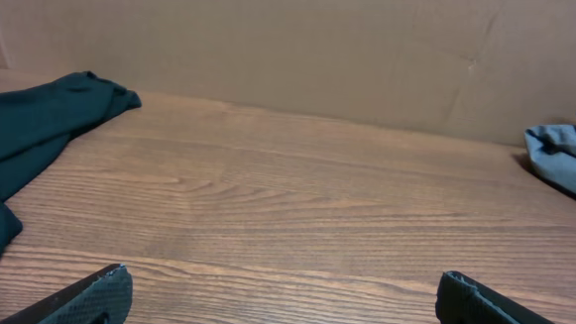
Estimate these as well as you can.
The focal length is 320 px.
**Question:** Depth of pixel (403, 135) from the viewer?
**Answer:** 62.2 cm

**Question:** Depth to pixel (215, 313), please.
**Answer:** 24.8 cm

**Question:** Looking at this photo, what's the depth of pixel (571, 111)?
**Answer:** 66.1 cm

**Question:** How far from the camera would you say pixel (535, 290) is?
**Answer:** 33.1 cm

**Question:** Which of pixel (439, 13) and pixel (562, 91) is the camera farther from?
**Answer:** pixel (562, 91)

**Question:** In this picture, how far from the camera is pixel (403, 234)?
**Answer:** 37.2 cm

